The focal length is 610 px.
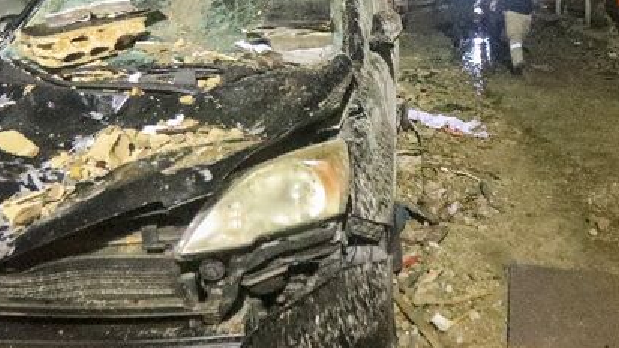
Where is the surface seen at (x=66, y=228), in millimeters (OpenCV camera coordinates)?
(-703, 151, 1859)

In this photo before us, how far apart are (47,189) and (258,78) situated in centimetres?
88

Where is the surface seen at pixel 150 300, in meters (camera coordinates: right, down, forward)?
(-0.45, 0.35, 1.81)

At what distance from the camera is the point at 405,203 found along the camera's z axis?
4.00m

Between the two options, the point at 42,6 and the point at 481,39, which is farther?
the point at 481,39

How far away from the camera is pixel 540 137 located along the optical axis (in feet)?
18.1

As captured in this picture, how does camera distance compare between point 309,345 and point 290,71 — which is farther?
point 290,71

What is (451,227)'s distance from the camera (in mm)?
3818

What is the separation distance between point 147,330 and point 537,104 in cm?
584

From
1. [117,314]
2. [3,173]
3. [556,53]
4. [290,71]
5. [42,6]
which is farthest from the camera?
[556,53]

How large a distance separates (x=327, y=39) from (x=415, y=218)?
1.51m

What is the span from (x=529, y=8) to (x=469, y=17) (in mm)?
3450

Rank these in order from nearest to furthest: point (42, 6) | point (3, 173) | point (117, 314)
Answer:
point (117, 314) < point (3, 173) < point (42, 6)

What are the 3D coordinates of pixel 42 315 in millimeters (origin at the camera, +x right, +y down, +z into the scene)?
(-738, 386, 1804)

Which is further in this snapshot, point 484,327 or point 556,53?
point 556,53

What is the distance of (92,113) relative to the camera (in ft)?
7.78

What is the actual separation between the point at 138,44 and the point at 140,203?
4.31 ft

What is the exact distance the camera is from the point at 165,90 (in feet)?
8.08

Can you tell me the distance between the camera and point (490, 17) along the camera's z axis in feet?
30.7

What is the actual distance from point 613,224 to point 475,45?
7.44 metres

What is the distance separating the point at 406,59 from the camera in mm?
9496

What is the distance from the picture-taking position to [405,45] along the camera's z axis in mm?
10971

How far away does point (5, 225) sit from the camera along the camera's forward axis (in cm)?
191
